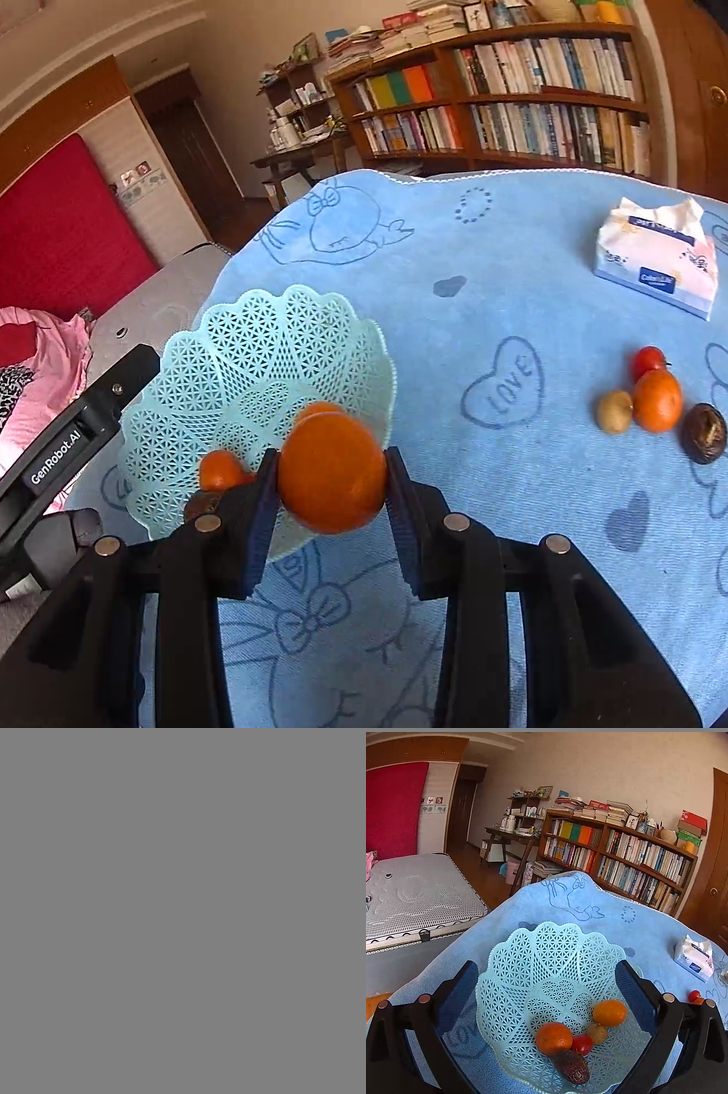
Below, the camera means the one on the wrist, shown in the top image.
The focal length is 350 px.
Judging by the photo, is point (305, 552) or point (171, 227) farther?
point (171, 227)

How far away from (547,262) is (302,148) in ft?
6.51

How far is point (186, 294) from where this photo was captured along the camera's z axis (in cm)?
152.6

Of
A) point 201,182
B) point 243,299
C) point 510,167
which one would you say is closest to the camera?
point 243,299

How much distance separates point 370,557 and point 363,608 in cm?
3.2

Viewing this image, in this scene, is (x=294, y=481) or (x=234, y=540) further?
(x=294, y=481)

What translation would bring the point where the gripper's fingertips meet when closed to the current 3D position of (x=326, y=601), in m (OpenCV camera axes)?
(-0.007, 0.097, 0.034)

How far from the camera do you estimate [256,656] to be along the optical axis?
0.14m

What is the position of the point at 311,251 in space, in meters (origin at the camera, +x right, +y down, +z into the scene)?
(-0.060, -0.132, 0.385)

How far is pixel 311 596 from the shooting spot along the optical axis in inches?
6.53

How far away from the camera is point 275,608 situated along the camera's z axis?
162 mm

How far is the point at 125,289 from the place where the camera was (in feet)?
8.46

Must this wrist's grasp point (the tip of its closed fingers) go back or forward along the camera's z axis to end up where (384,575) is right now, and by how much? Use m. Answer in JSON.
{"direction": "forward", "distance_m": 0.039}

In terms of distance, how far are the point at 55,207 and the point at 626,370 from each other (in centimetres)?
353.8

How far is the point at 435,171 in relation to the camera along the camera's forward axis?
5.127 feet

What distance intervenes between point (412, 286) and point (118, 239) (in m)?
3.23

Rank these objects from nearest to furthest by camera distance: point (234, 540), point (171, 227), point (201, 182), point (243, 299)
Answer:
point (234, 540), point (243, 299), point (171, 227), point (201, 182)

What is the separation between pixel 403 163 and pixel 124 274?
101.43 inches

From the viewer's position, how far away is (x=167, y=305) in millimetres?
1509

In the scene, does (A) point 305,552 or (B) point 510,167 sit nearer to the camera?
(A) point 305,552

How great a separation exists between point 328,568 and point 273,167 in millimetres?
3091

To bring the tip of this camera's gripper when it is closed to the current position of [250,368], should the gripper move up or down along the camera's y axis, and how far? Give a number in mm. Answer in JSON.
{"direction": "up", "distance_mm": 35}

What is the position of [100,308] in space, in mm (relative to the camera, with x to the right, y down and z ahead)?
(-2399, -524, 2451)

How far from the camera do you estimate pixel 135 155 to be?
7.816 feet

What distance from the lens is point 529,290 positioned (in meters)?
0.28

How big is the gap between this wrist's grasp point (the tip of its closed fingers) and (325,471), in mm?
28

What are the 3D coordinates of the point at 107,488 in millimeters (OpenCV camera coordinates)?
(-217, 107, 221)
